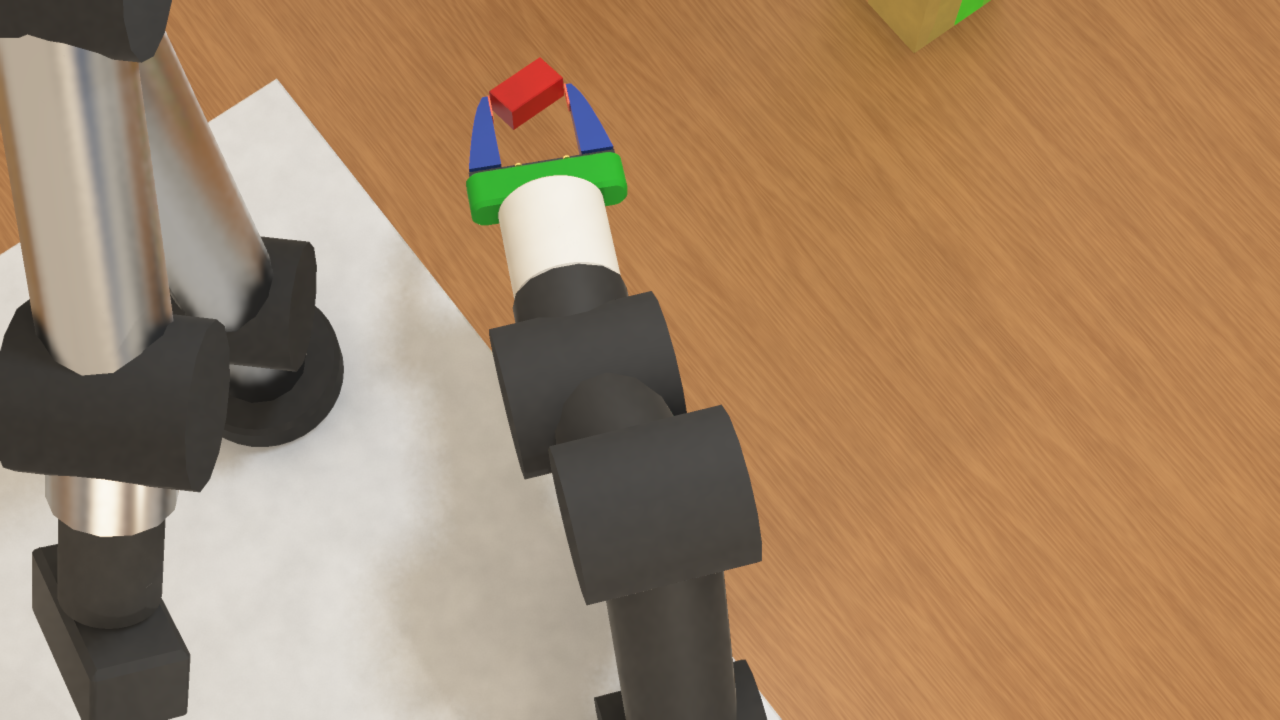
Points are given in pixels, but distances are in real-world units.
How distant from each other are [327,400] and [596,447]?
1.419ft

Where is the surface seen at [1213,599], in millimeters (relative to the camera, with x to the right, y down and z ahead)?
(676, 282, 2471)

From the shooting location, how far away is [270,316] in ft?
4.841

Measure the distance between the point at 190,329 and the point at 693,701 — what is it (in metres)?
0.447

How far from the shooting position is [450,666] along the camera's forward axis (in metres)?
1.586

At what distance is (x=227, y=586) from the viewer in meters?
1.606

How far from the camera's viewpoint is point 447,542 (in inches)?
63.81

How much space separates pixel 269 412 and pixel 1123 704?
1.221 metres

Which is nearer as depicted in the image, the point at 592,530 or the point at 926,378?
the point at 592,530

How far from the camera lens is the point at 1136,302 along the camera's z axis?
260.6 cm

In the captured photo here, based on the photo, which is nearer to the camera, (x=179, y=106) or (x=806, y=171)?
(x=179, y=106)

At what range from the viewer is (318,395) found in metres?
1.626

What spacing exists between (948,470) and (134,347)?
1.570 meters

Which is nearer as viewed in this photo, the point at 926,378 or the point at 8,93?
the point at 8,93

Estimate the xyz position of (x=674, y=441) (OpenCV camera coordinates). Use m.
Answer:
(0.021, 0.049, 1.256)

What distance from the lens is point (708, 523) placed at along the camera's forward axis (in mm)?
1242

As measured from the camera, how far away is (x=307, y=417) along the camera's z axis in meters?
1.623
